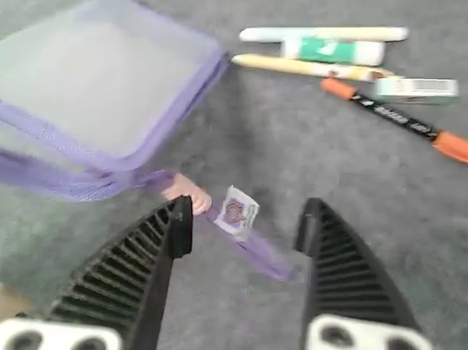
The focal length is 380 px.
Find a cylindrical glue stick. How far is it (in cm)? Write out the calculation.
Pixel: (324, 50)
Opposite edges: (282, 48), (383, 54)
Apparent span = sqrt((383 - 282)^2 + (54 - 48)^2) = 101 px
Actual span: about 8.4 cm
Depth = focal length * actual span / apparent span = 380 * 8.4 / 101 = 31.6 cm
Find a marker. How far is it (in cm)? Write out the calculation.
Pixel: (259, 35)
Opposite edges: (239, 34), (408, 34)
Apparent span = 408 - 239 = 169 px
Actual span: about 14.9 cm
Depth = focal length * actual span / apparent span = 380 * 14.9 / 169 = 33.5 cm
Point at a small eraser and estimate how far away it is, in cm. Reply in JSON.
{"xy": [396, 90], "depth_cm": 31.1}
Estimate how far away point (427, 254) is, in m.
0.280
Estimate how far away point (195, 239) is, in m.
0.296
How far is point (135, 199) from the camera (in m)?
0.311
